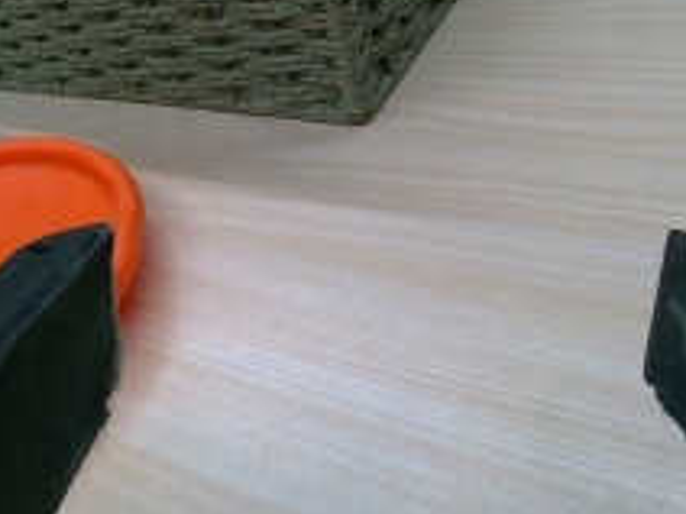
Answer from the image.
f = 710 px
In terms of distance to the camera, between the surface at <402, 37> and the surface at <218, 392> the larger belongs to the surface at <402, 37>.
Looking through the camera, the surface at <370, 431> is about 176 millimeters away.
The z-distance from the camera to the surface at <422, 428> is 174 millimeters.
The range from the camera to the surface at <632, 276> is 192 millimeters.
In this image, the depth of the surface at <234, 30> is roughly 259 millimeters.
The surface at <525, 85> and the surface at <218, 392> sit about 159 millimeters from each other.
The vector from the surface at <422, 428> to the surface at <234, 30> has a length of 164 millimeters.
